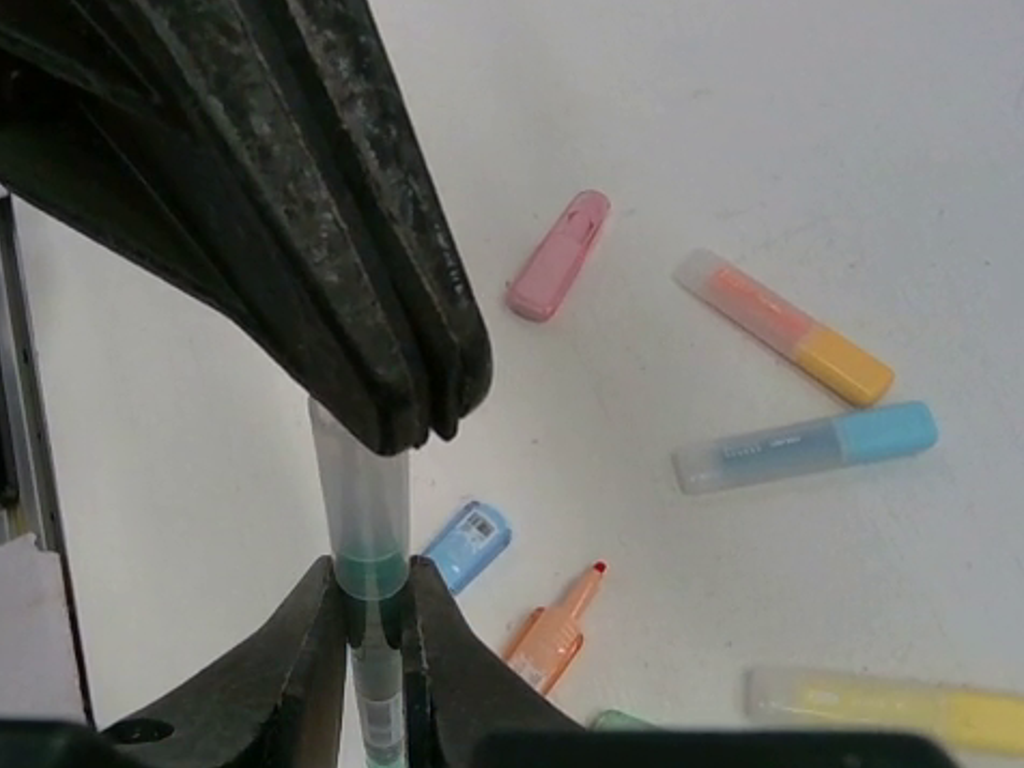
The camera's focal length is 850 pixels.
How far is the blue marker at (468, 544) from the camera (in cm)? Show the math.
True span ≈ 2.6 cm
Edge pixels: (448, 524), (487, 563)
Apparent span = √((487 - 448)² + (563 - 524)²) = 55 px
Depth = focal length · true span / apparent span = 850 · 2.6 / 55 = 40.2 cm
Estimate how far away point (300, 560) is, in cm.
41.8
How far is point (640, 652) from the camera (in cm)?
38.5
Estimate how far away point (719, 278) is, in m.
0.435
